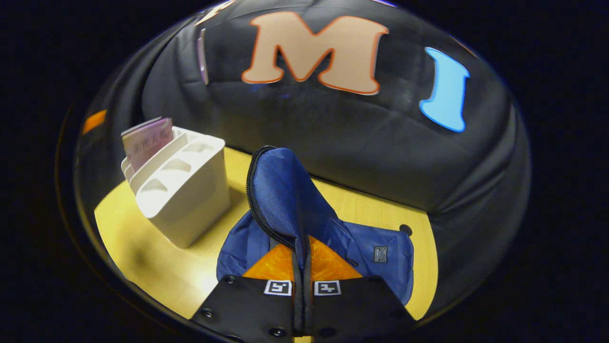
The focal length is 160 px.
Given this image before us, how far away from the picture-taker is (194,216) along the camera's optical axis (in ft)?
0.862

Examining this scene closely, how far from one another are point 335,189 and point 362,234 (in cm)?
23.5

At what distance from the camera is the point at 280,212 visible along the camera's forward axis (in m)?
0.112

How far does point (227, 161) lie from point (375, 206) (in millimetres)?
588

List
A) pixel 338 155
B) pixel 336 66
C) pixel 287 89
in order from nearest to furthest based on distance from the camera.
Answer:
1. pixel 336 66
2. pixel 287 89
3. pixel 338 155

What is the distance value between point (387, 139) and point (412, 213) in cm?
33.2

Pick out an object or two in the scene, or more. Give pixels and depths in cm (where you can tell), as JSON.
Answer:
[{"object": "yellow wooden table", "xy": [142, 257]}, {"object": "white bookshelf", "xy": [190, 199], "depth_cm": 24.2}, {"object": "blue schoolbag", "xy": [371, 252], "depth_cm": 25.7}, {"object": "black cloth wall", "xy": [361, 143], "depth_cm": 40.1}]

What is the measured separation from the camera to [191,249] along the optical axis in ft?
0.805

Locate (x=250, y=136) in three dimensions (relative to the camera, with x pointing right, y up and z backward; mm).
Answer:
(-200, 165, -528)

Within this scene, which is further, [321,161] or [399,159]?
[321,161]

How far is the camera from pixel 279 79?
0.340m

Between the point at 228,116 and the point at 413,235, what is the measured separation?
2.630 ft

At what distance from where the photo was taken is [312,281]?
0.233 feet

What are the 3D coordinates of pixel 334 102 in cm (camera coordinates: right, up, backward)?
(7.8, 21.7, -34.8)

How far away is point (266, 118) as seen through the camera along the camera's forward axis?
44.8cm

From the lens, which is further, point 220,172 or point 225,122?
point 225,122

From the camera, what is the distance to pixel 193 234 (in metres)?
0.266

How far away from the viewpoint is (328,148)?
45.0cm
